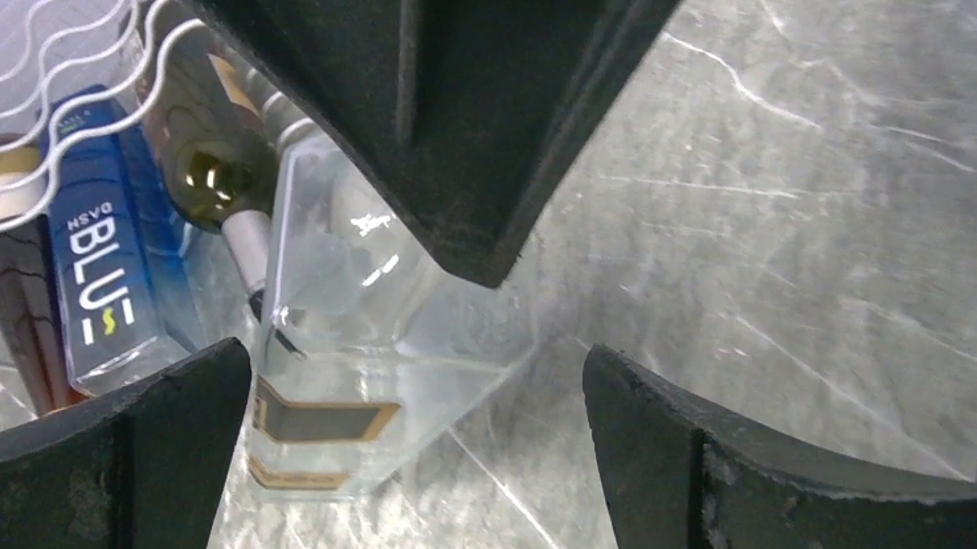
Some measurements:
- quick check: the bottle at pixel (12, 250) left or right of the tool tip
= left
